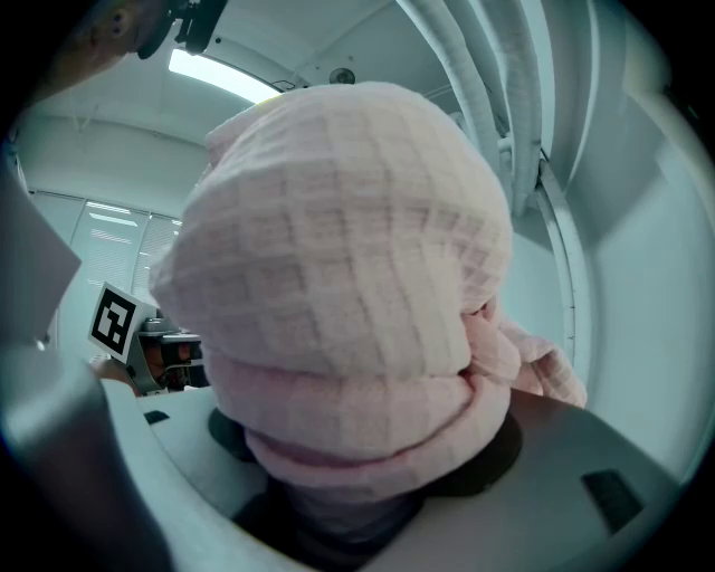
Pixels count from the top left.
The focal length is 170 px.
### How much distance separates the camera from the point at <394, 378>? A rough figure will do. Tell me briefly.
The point at <394, 378> appears at a camera distance of 6 centimeters.

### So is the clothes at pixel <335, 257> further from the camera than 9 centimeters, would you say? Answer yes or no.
No.

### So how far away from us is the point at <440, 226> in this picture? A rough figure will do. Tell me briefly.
Looking through the camera, the point at <440, 226> is about 6 centimeters away.

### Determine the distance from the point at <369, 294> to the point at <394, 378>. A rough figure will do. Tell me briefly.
From the point at <369, 294> to the point at <394, 378> it is 4 centimeters.

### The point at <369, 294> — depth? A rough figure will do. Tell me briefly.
The range from the camera to the point at <369, 294> is 6 centimeters.

